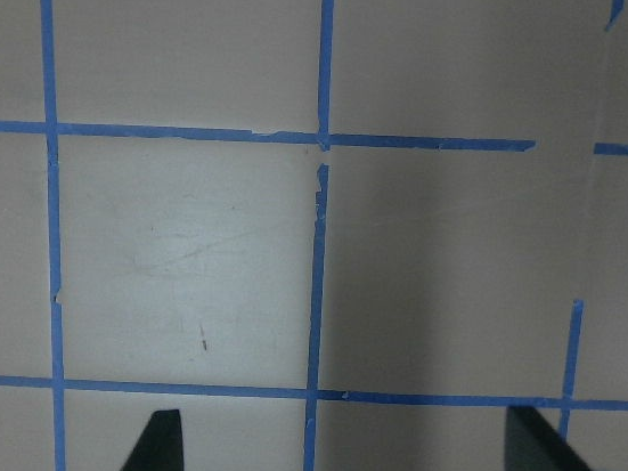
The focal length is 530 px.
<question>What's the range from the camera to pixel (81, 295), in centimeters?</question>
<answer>48.3 cm</answer>
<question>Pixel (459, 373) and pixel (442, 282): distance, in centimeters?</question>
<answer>9.0 cm</answer>
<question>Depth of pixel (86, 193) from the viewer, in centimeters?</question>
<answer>46.6 cm</answer>
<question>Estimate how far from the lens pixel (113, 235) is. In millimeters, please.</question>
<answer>473 mm</answer>
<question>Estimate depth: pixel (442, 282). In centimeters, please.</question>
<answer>48.4 cm</answer>
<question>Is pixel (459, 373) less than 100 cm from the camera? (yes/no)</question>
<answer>yes</answer>
